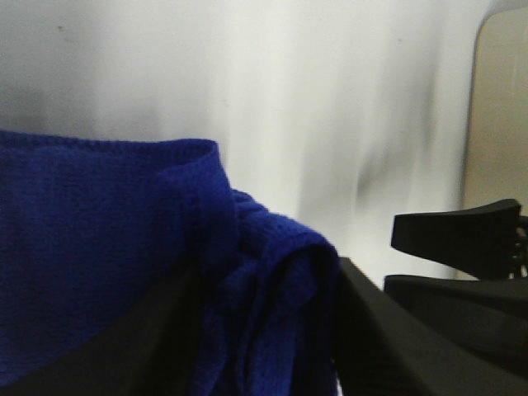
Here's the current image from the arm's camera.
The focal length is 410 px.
- L/R of the blue plush at (100, 248) w.r.t. gripper: left
